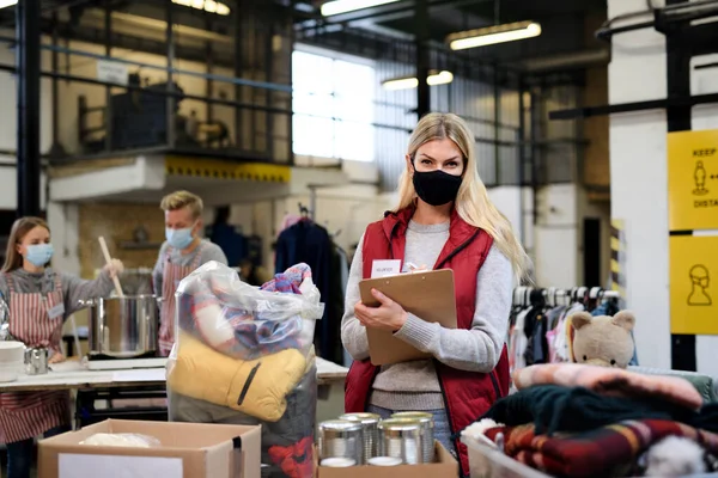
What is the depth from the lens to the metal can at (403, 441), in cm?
150.9
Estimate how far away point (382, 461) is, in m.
1.484
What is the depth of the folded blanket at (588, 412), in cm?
131.9
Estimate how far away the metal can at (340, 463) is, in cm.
146.9
